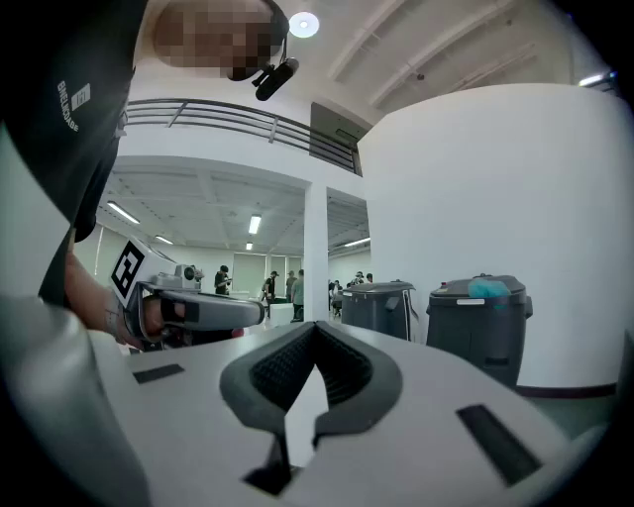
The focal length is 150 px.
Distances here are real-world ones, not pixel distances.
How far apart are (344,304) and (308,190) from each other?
158.3 cm

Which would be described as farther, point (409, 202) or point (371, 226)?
point (371, 226)

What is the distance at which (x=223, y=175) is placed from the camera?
6.773ft

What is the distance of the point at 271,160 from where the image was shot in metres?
1.787

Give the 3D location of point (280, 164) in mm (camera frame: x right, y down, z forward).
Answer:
(-492, -1152, 1841)

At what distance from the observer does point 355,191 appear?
2.426 m

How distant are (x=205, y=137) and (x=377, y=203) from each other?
2.610 meters

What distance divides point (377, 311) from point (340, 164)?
2.772m

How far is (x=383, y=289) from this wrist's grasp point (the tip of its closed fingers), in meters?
1.210

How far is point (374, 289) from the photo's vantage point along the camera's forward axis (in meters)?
1.169

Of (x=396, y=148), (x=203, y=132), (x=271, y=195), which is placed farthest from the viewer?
(x=271, y=195)

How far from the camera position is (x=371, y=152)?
7.871 ft

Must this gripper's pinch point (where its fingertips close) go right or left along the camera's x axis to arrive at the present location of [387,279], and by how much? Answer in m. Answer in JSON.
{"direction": "right", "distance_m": 0.923}

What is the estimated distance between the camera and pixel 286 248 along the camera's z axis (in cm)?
492.2

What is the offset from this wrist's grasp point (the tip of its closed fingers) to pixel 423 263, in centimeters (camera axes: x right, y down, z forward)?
(112.8, 9.7, 127.3)

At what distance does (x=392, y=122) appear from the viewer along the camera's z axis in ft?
6.247

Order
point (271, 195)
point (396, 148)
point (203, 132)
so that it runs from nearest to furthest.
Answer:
point (203, 132) < point (396, 148) < point (271, 195)

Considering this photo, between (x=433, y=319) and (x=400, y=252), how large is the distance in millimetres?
1119

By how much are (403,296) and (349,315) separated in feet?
1.646

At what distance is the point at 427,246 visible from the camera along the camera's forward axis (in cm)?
136.0

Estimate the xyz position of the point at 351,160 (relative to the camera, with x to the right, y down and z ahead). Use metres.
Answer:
(0.725, -1.893, 2.872)

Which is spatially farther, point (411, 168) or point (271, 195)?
point (271, 195)

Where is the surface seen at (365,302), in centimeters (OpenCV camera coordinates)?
(38.9, 43.0, 114.6)

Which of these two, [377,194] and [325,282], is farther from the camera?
[377,194]

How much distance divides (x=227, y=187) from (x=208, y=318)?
2949mm

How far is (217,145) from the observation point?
1.462 m

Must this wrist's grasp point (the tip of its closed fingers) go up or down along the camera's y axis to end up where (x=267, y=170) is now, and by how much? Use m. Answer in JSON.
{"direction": "up", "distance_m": 1.078}
